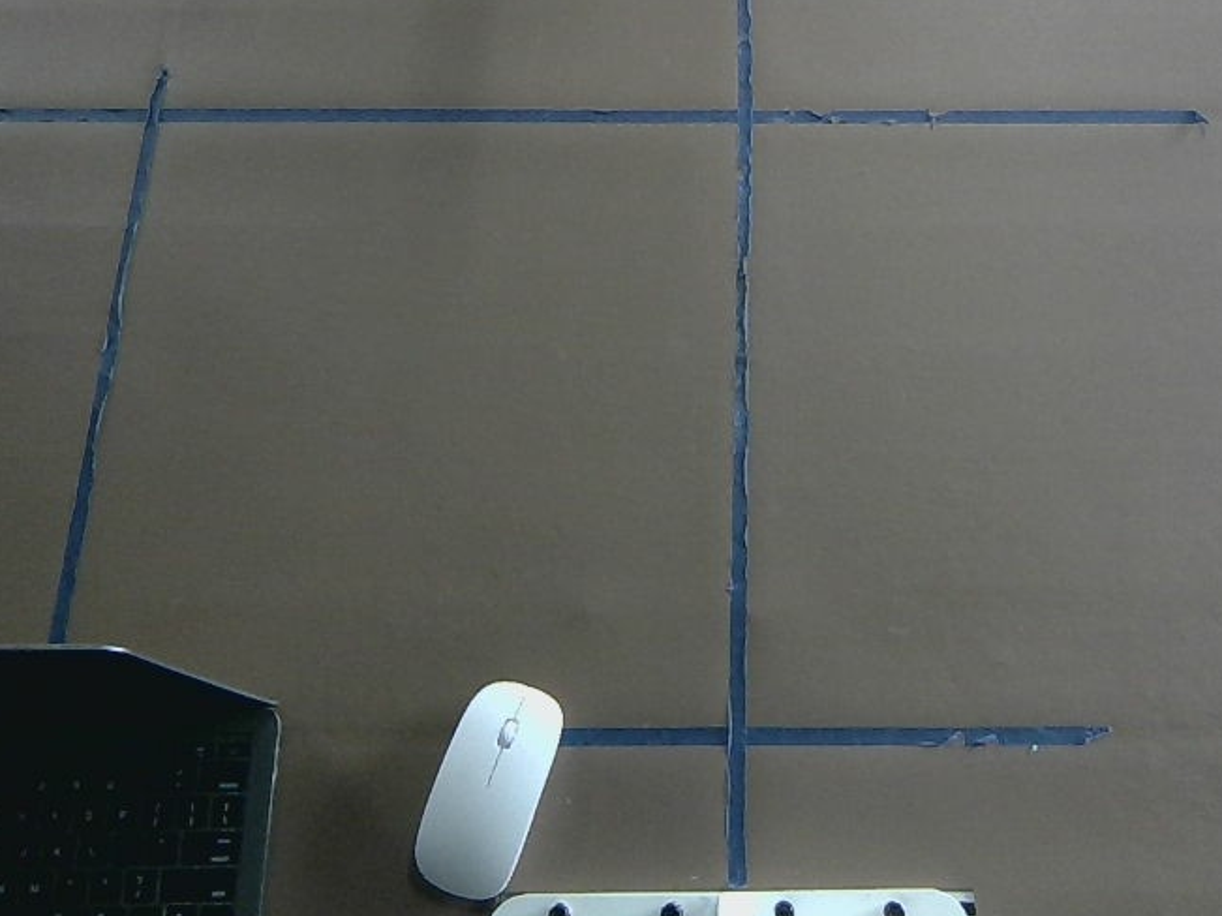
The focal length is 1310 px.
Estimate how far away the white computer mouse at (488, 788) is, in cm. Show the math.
True size ≈ 5.8 cm
Opposite edges: (440, 771), (537, 805)
Size in pixels = √((537 - 440)² + (805 - 771)²) = 103 px
Distance = focal length × true size / size in pixels = 1310 × 5.8 / 103 = 73.8 cm
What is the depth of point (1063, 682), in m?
0.77
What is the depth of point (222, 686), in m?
0.76
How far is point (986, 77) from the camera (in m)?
0.91
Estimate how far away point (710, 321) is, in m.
0.85
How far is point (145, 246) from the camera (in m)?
0.85
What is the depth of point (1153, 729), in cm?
75.9
